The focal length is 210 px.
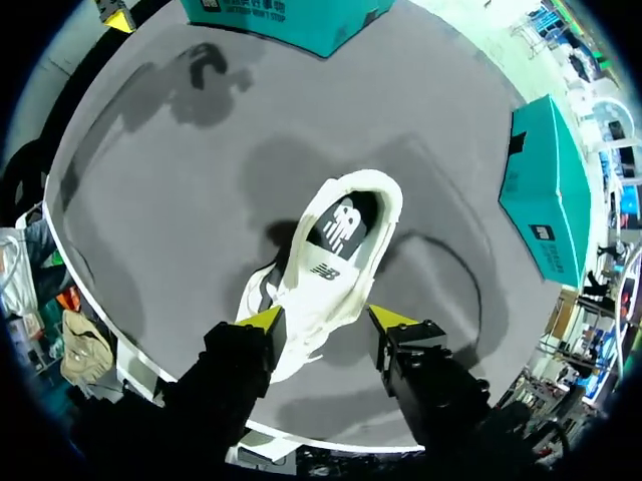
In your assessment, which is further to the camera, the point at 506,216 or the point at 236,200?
the point at 506,216

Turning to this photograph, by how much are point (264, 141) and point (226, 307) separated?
0.230m

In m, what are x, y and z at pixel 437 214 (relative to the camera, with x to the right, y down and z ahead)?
(0.169, -0.024, 0.290)

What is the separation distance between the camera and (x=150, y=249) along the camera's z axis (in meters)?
0.239

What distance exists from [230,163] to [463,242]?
373 millimetres

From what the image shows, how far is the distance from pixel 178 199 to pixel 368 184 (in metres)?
0.254

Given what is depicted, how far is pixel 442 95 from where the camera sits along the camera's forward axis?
0.287 meters

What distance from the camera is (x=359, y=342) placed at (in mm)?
282

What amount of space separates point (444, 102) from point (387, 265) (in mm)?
307

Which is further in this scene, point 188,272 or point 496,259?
point 496,259

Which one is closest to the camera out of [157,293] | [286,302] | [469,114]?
[286,302]

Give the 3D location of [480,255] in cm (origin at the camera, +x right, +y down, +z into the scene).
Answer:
(27.7, 4.3, 30.5)

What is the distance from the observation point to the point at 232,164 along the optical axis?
0.252 metres

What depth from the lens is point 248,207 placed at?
258mm

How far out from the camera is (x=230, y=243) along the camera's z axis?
0.256m

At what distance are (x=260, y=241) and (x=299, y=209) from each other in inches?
2.50

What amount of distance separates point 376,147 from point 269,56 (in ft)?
0.769

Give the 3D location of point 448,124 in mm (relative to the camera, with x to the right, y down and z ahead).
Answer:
(212, -183, 289)

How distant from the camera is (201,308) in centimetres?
25.3

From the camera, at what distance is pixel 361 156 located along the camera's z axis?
27.3cm

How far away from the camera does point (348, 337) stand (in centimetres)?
28.0

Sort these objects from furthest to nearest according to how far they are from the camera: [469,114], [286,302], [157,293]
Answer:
[469,114], [157,293], [286,302]

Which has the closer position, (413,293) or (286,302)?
(286,302)
